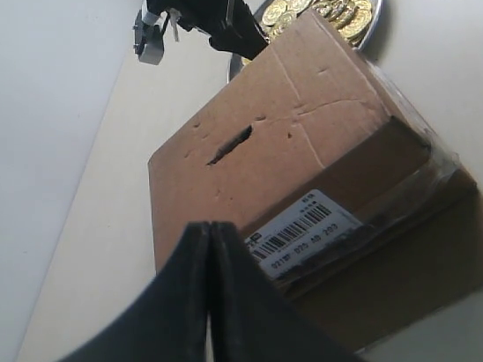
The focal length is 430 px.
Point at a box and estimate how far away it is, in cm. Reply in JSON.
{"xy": [308, 153], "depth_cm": 25.6}
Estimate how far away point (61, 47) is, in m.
0.794
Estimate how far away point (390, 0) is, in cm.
41.2
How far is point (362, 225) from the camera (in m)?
0.271
